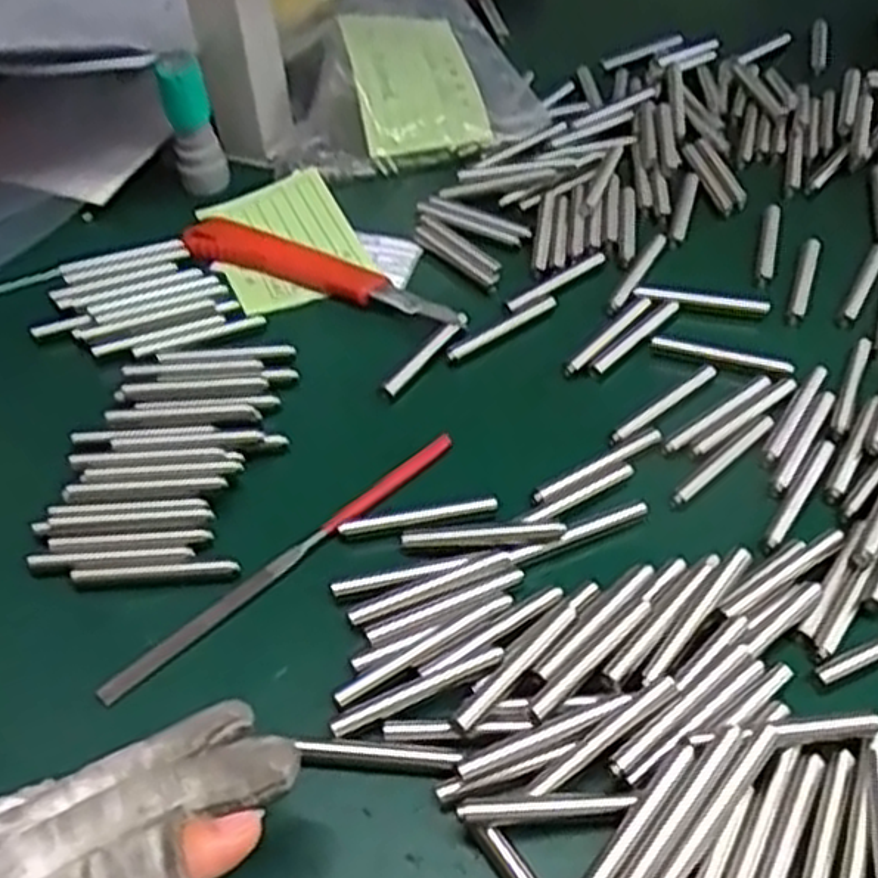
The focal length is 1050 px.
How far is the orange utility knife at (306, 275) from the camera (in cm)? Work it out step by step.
Edges: (182, 235), (459, 315)
True size across the line of sight: about 13.1 cm
Size in pixels = sqrt((459 - 182)^2 + (315 - 235)^2) = 288 px
Depth = focal length * true size / size in pixels = 1050 * 13.1 / 288 = 47.8 cm
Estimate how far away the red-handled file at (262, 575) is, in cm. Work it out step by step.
Edges: (98, 701), (450, 438)
True size across the line of sight: about 15.9 cm
Size in pixels = sqrt((450 - 98)^2 + (701 - 438)^2) = 439 px
Depth = focal length * true size / size in pixels = 1050 * 15.9 / 439 = 38.0 cm
